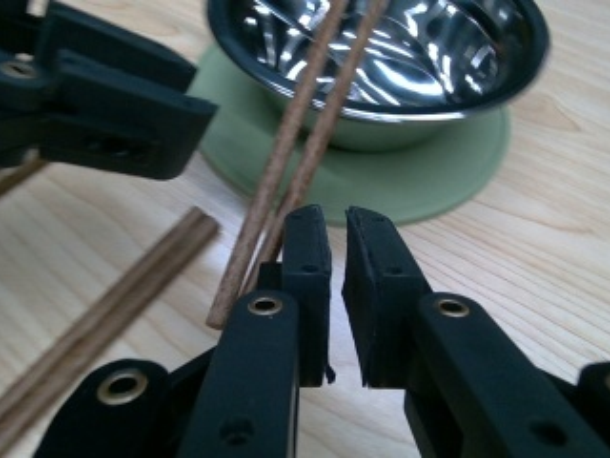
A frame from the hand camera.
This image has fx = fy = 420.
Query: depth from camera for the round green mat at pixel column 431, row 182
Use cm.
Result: 17.9 cm
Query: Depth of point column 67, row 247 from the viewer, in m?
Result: 0.158 m
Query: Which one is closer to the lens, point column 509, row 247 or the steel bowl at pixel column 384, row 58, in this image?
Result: point column 509, row 247
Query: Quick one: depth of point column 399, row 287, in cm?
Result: 6.6 cm
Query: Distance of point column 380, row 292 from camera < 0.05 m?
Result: nope
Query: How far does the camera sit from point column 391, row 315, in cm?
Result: 6.7 cm
